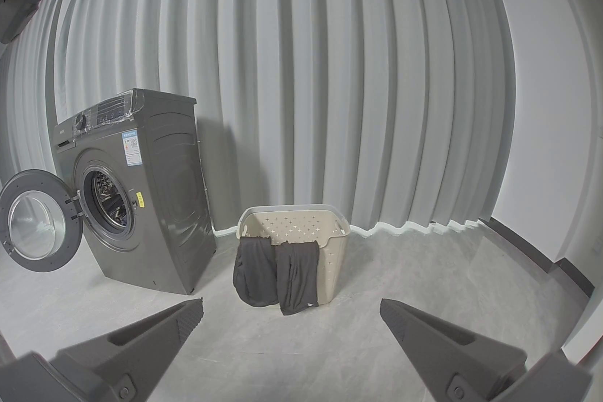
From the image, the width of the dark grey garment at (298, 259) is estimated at 126 millimetres.
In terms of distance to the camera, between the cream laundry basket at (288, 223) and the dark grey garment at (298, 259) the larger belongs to the cream laundry basket.
